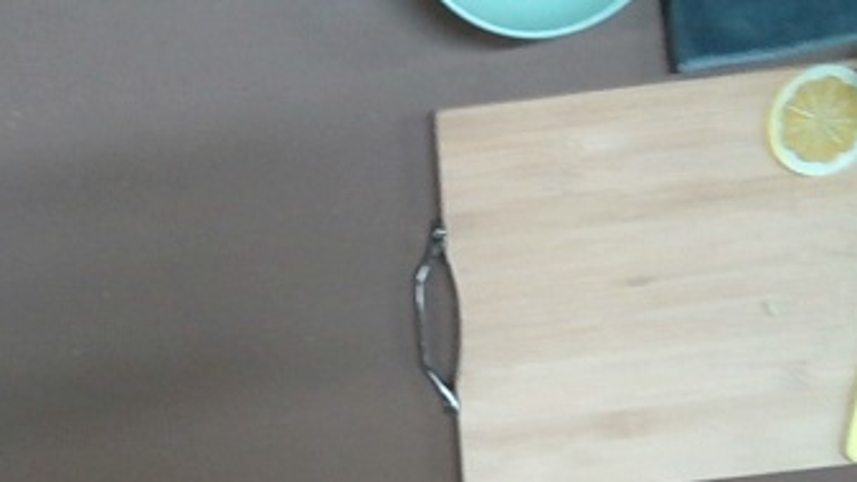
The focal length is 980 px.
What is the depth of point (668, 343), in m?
0.564
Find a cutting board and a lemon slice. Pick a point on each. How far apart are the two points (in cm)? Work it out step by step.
Cutting board: pixel (665, 290), depth ~ 55.3 cm
Lemon slice: pixel (822, 112), depth ~ 51.9 cm
Offset in the image plane ~ 11.7 cm
Depth offset = 55.3 - 51.9 = 3.4 cm
Total distance = sqrt(offset in the image plane**2 + depth offset**2) = sqrt(11.7**2 + 3.4**2) = 12.2 cm
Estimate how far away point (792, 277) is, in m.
0.551
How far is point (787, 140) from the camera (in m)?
0.524
